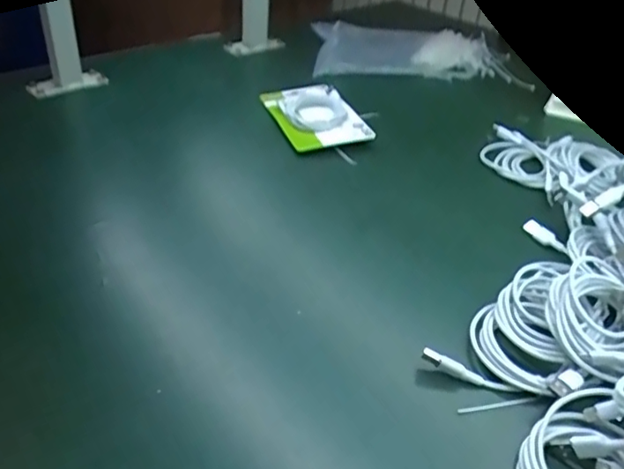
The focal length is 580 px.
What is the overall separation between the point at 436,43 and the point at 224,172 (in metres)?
0.464

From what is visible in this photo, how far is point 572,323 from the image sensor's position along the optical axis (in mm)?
417

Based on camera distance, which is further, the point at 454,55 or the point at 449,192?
the point at 454,55

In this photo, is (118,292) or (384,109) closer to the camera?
(118,292)

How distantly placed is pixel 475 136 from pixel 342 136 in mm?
175

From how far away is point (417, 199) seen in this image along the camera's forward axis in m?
0.629

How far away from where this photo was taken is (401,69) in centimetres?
85.1

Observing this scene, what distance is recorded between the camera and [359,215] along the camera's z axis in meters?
0.626

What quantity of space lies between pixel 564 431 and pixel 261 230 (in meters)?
0.346

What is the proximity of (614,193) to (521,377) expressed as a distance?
18.3 centimetres

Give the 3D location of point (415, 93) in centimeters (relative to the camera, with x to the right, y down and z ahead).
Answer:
(14.3, -19.5, 79.5)

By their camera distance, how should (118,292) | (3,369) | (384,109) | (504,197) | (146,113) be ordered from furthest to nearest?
(146,113), (384,109), (504,197), (3,369), (118,292)

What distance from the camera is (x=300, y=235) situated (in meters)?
0.606

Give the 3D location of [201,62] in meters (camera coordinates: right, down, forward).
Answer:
(-0.159, -0.248, 0.830)

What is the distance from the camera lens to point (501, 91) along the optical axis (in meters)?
0.826

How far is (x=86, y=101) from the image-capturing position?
0.675 m

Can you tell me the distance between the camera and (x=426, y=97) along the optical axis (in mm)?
787

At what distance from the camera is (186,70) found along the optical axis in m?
0.821

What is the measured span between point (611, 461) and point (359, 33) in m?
0.710

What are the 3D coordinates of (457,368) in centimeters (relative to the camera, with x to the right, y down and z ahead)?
(10.4, 9.6, 41.1)

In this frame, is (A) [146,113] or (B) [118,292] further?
(A) [146,113]

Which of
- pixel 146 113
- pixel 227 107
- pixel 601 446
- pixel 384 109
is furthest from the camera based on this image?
pixel 227 107

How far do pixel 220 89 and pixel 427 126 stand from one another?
0.342 m
